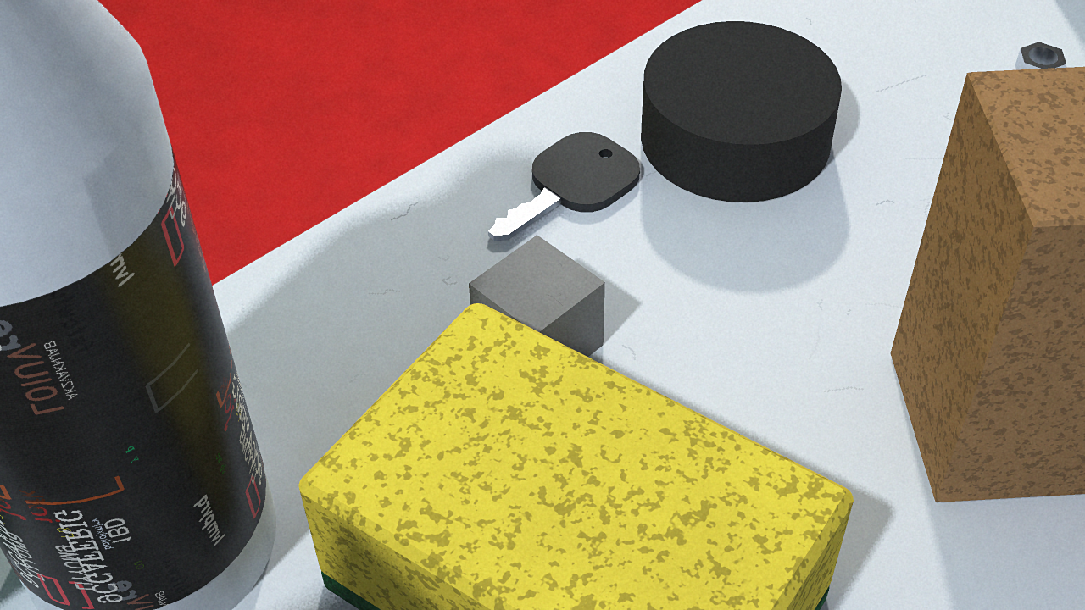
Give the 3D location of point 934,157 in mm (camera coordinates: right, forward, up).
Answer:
(116, 397, 44)

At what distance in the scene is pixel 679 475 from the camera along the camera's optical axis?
273 mm

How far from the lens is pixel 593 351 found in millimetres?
348

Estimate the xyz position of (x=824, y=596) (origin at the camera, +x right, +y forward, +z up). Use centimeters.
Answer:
(6.2, 29.4, -6.4)

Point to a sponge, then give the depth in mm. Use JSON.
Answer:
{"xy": [559, 492], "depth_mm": 271}

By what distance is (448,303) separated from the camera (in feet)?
1.184

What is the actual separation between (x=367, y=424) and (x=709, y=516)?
0.243 feet

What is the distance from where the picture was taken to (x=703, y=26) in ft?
1.330

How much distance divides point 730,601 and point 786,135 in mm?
160

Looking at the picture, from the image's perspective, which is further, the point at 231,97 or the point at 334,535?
the point at 231,97

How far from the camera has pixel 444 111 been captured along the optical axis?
1529 mm

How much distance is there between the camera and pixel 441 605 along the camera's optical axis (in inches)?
10.57

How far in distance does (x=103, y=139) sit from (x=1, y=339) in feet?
0.125

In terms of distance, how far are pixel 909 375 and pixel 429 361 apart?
0.120m

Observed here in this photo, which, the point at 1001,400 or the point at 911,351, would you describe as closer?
the point at 1001,400

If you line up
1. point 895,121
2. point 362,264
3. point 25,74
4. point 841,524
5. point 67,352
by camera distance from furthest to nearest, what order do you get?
1. point 895,121
2. point 362,264
3. point 841,524
4. point 67,352
5. point 25,74

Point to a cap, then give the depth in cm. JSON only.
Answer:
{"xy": [739, 110], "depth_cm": 37.9}

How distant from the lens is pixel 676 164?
1.263 ft

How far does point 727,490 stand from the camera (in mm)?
270
